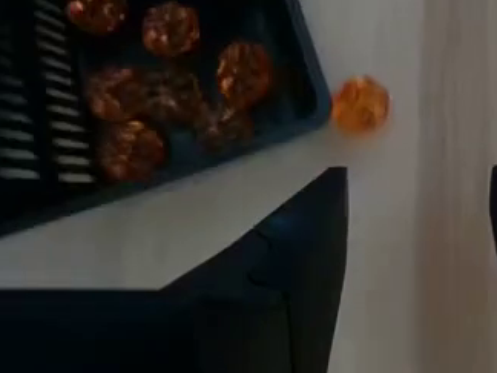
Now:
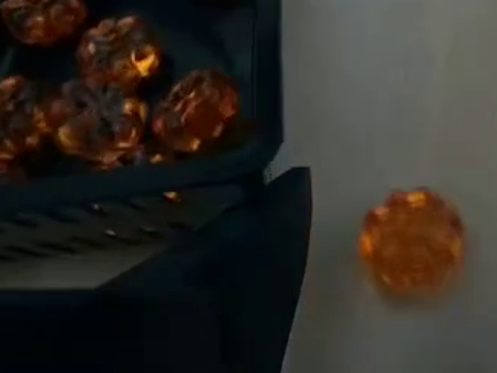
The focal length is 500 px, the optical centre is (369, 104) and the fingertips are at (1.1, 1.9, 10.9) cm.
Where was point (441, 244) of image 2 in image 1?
[375, 109]
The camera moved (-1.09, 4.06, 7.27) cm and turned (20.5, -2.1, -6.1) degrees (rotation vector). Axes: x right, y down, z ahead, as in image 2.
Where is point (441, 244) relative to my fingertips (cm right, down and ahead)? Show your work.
Same point in image 1: (375, 109)
Lens distortion: small
Without the rotation = (375, 109) rotated by (-20.5, 2.1, 6.1) degrees = (384, 298)
Shift in x = 384 - 441 = -57 px
Pixels from centre = 384 - 369 = 15 px
Depth = (focal length * move right - pixels from centre * move ahead) / shift = (500 * (-1.09) - 15 * 7.27) / (-57) = (-545 - 109.05) / (-57) = -654.05 / (-57) = 11.5 cm
Right of the camera = (x - centre x) * depth / focal length = (441 - 369) * 11.5 / 500 = 1.7 cm
Down from the camera = (y - centre y) * depth / focal length = (244 - 104) * 11.5 / 500 = 3.2 cm
Offset = (right, down, depth) - fingertips = (1.7, 3.2, 11.5) - (1.1, 1.9, 10.9) = (0.6, 1.3, 0.6) cm
Between the fingers? maybe
